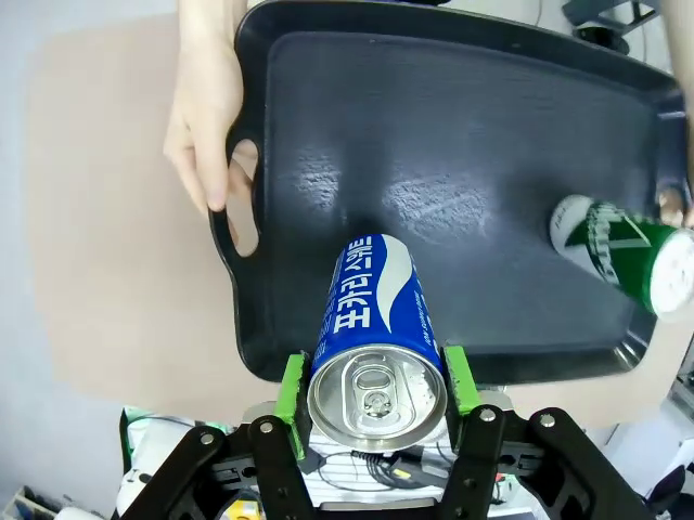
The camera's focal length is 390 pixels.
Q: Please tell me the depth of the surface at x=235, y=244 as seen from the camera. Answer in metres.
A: 0.282 m.
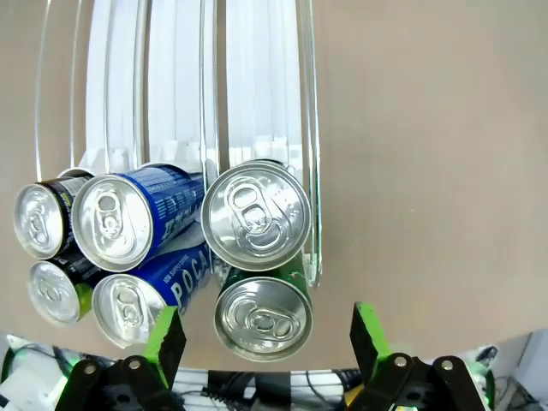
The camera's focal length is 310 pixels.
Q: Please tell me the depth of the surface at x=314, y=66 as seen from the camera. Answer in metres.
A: 0.260 m.
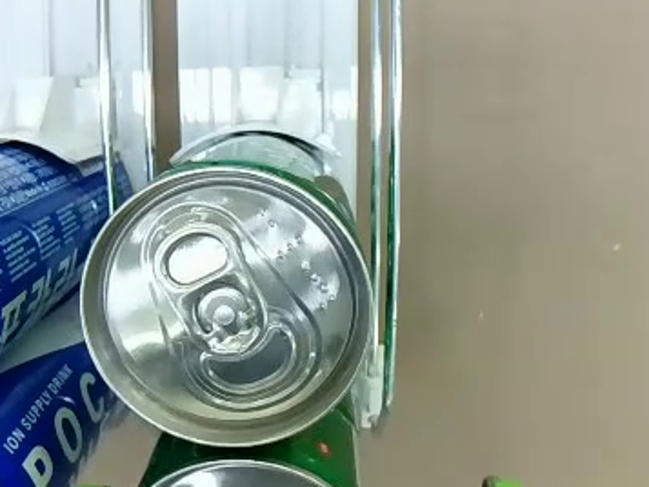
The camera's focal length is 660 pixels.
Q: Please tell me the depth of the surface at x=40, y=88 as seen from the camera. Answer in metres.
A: 0.200 m.
